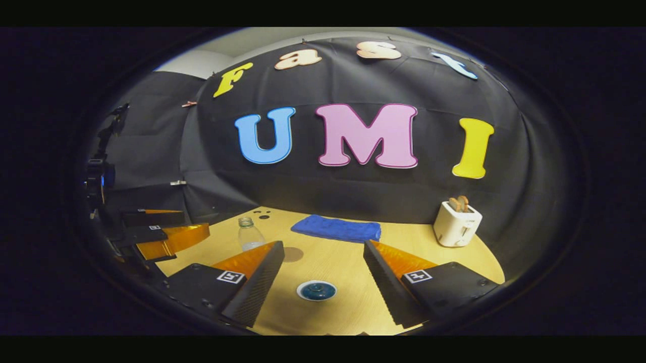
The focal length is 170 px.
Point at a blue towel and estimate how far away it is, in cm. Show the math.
Position in the image: (321, 227)
Opposite edges: (296, 223), (380, 234)
Apparent span = sqrt((380 - 296)**2 + (234 - 223)**2) = 85 px
Physical span ~ 38.5 cm
Distance = focal length * physical span / apparent span = 170 * 38.5 / 85 = 77.0 cm
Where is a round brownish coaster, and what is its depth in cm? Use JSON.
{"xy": [294, 253], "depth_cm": 56.8}
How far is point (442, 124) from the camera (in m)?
0.49
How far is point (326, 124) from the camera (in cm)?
64.9
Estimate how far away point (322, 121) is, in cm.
65.3
